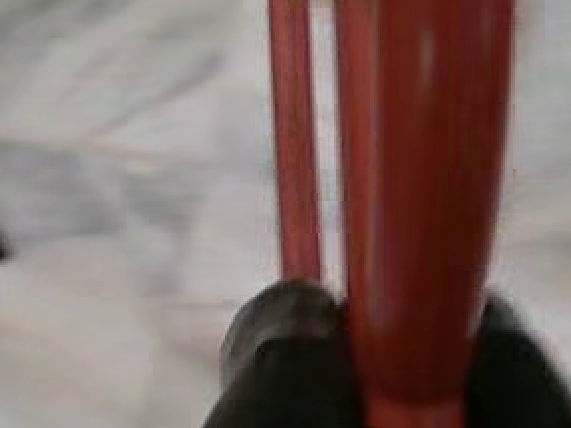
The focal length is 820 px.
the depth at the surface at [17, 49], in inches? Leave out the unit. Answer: 38
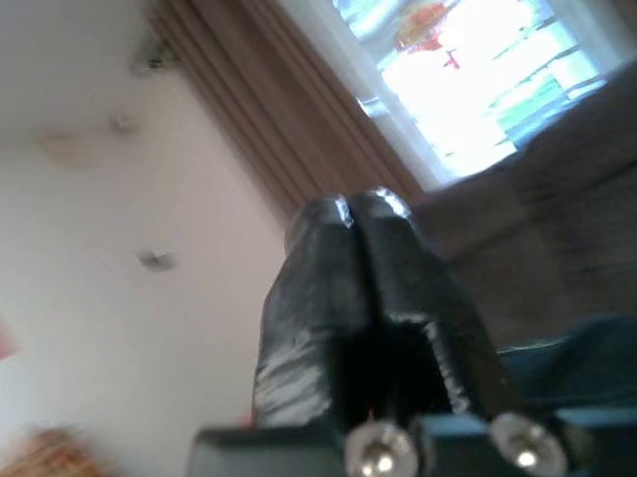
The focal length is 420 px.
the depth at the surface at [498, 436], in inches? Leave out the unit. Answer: 2
